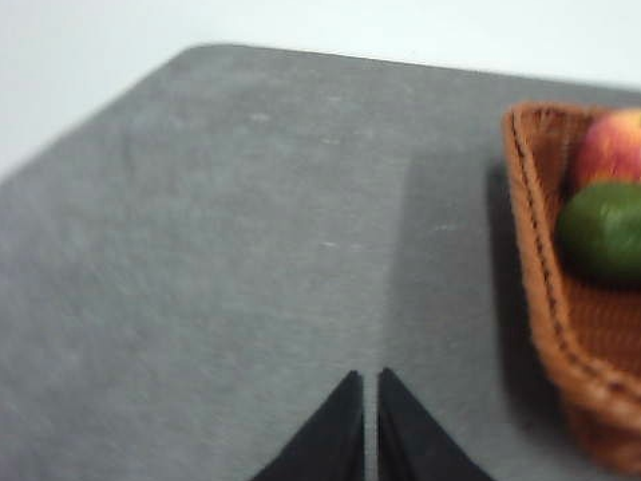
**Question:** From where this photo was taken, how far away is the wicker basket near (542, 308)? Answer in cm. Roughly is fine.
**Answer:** Approximately 24 centimeters.

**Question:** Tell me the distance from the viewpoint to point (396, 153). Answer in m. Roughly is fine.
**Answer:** Approximately 0.49 meters.

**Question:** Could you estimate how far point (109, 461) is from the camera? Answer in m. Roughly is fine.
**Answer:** Approximately 0.24 meters.

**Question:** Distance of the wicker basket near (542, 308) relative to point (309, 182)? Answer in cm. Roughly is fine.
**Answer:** Approximately 24 centimeters.

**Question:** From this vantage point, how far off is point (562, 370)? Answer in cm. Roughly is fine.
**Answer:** Approximately 21 centimeters.

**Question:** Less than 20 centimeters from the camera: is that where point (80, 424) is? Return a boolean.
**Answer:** False

